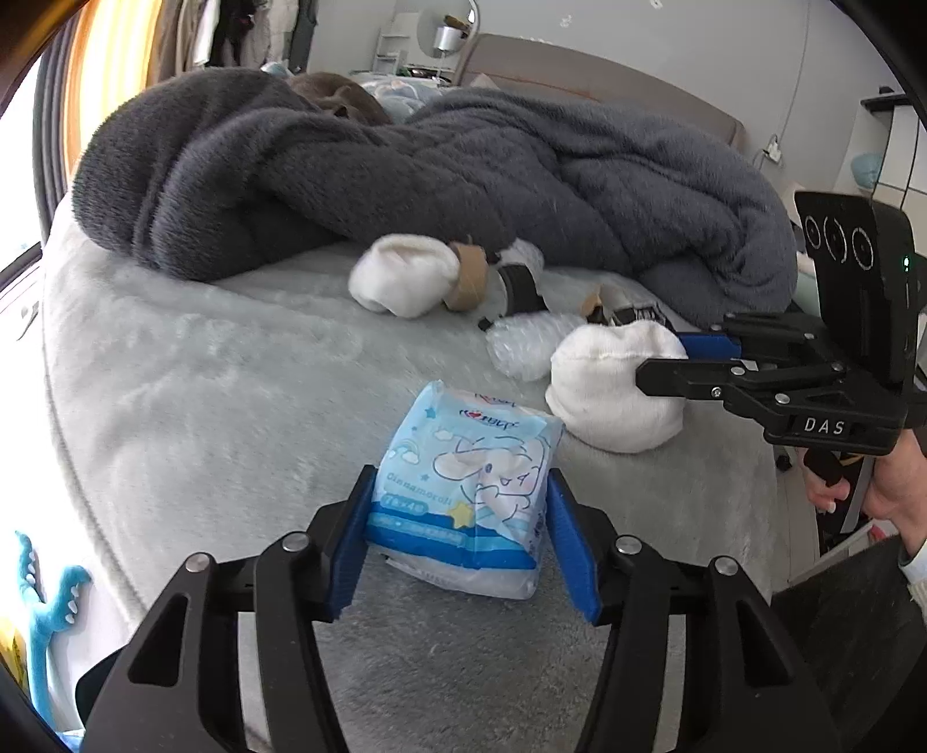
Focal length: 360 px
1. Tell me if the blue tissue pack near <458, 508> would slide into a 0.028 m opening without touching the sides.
No.
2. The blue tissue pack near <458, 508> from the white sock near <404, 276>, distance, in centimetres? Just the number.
14.2
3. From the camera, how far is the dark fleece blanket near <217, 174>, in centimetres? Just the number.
15.5
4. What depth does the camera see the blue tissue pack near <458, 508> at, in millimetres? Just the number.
100
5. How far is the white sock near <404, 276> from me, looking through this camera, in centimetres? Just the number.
19.7
